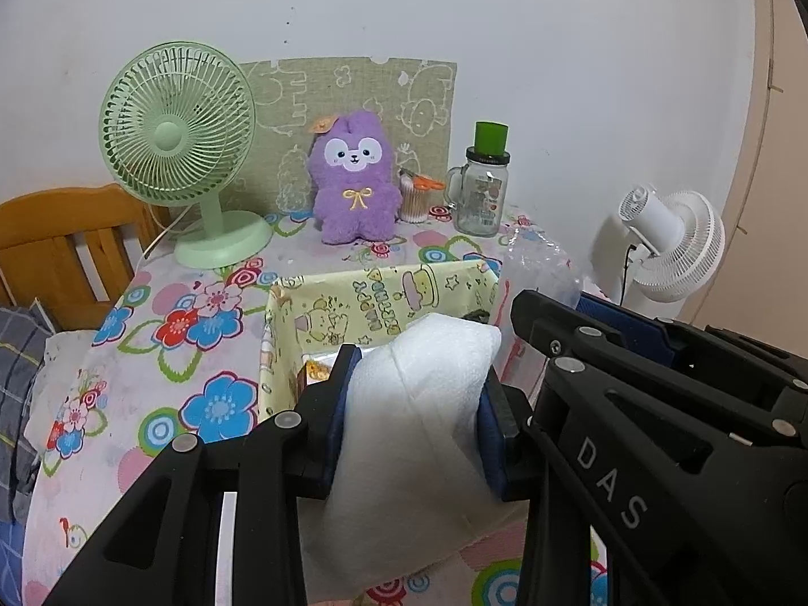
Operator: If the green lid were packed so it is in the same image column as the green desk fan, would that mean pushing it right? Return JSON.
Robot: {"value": "no"}
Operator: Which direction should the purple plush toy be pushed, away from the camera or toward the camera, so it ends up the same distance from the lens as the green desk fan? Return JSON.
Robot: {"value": "toward the camera"}
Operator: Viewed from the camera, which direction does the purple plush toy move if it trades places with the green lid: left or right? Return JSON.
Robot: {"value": "right"}
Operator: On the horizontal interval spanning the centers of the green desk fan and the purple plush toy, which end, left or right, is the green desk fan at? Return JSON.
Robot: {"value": "left"}
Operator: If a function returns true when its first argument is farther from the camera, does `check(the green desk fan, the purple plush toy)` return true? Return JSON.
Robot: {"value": "no"}
